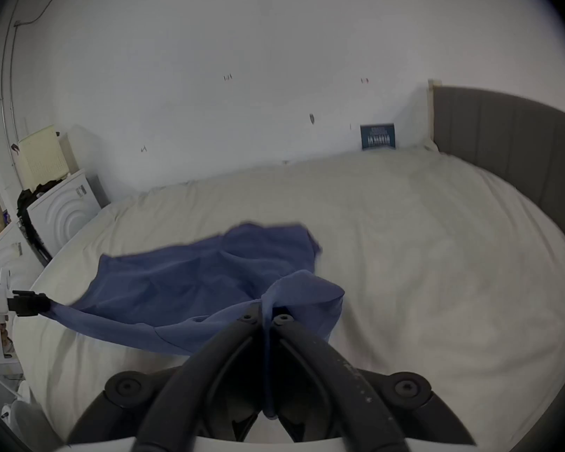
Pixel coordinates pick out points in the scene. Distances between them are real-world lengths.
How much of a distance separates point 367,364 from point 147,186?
4.568ft

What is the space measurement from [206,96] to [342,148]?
705mm

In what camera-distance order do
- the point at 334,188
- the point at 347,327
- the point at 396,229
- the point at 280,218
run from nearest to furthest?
1. the point at 347,327
2. the point at 396,229
3. the point at 280,218
4. the point at 334,188

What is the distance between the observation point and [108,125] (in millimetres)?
839

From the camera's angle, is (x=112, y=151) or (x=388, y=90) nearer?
(x=388, y=90)

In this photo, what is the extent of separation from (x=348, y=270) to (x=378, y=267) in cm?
4.9

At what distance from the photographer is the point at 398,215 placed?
1.239ft

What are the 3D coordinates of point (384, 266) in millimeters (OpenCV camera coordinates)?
(164, 65, 289)

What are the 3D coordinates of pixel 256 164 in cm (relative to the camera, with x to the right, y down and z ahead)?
(-13.2, -30.8, 96.0)

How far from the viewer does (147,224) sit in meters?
0.608

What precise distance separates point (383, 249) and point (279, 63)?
2.782 ft

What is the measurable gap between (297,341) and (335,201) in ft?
1.454

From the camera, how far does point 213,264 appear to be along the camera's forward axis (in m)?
0.350

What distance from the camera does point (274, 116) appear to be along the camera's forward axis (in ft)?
2.687

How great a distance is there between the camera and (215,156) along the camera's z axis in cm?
94.7

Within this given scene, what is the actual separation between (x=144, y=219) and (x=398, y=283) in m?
0.824

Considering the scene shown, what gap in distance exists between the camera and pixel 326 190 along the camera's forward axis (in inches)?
21.25

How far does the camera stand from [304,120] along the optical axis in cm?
81.8

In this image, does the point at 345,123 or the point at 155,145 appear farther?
the point at 155,145

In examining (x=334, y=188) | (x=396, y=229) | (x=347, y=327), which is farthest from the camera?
(x=334, y=188)

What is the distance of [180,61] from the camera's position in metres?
0.656

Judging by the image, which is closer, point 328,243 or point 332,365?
point 332,365

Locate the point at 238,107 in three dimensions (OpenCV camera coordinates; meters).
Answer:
(-0.202, -0.552, 0.801)
